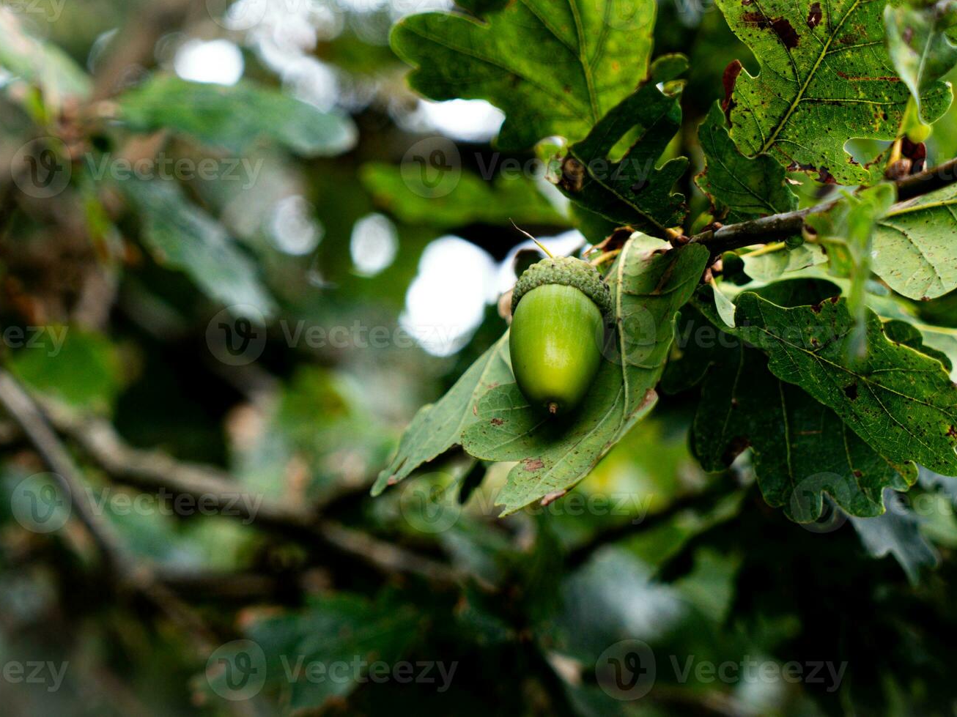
Tell me the distance from the camera to the acorn cap.
1: 11.5 centimeters
2: 27.1 centimeters
3: 17.6 centimeters
4: 41.6 centimeters
=> 3: 17.6 centimeters
Tell me the distance from the camera to the acorn @ (557, 331).
1: 5.3 centimeters
2: 30.3 centimeters
3: 17.0 centimeters
4: 9.5 centimeters
=> 3: 17.0 centimeters
Tell me the distance from the camera to the green oak leaf @ (610, 392).
1: 9.9 centimeters
2: 31.2 centimeters
3: 17.6 centimeters
4: 5.6 centimeters
=> 3: 17.6 centimeters
Tell me the distance from the camera to the surface at (645, 272).
1: 32.6 centimeters
2: 18.1 centimeters
=> 2: 18.1 centimeters
